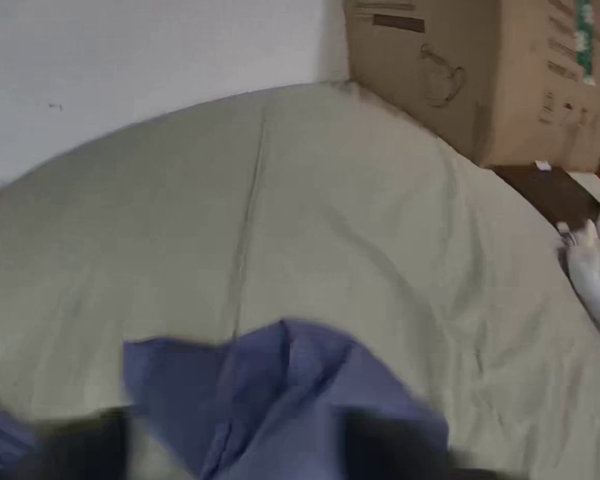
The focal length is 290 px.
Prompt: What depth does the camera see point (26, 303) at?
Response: 26.0 cm

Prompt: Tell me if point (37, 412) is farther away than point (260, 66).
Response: Nope

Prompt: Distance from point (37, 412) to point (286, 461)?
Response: 24.0 cm

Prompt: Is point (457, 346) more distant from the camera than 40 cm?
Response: Nope

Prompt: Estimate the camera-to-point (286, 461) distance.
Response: 15.2 cm

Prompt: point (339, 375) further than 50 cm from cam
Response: Nope

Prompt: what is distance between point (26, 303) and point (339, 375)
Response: 39.5 cm

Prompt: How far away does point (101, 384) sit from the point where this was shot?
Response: 19.1 cm

